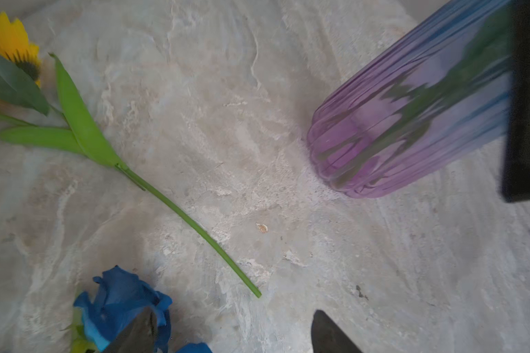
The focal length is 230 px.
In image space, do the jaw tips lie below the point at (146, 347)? No.
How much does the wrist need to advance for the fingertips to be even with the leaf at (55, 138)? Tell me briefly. The leaf at (55, 138): 139 mm.
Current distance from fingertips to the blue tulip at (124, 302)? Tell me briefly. Something like 98 mm.
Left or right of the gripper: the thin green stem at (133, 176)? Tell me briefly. Left, no doubt.
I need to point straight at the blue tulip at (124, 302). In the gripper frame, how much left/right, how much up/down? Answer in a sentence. It's 74 mm left and 48 mm down in the gripper's frame.
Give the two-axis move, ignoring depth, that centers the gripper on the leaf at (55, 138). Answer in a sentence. Move 160 mm left and 30 mm up to align with the leaf at (55, 138).
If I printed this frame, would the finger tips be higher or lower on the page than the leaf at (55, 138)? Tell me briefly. In the frame, the finger tips appear lower than the leaf at (55, 138).
